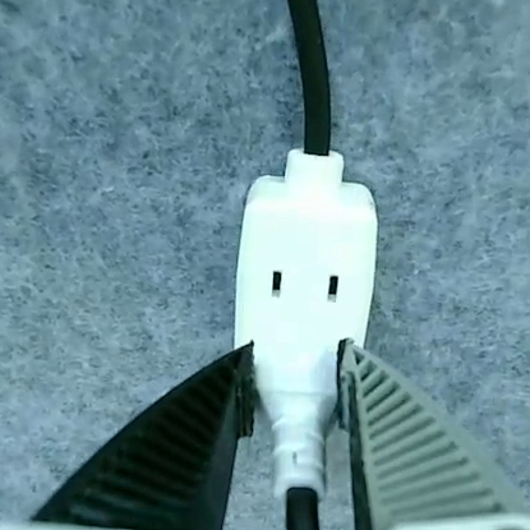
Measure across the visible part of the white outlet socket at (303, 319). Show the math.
True span ≈ 6.5 cm
Opposite edges: (294, 484), (312, 156)
Span in the image = √((312 − 294)² + (484 − 156)²) = 328 px
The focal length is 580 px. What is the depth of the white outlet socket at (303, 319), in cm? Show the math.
Distance from the camera = focal length × true span ÷ span in the image = 580 × 6.5 ÷ 328 = 11.5 cm
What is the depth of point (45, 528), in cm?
7.7
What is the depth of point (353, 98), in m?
0.11
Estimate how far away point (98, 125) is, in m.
0.12
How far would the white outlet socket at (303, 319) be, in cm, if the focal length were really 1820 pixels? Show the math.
Distance from the camera = focal length × true span ÷ span in the image = 1820 × 6.5 ÷ 328 = 36.1 cm
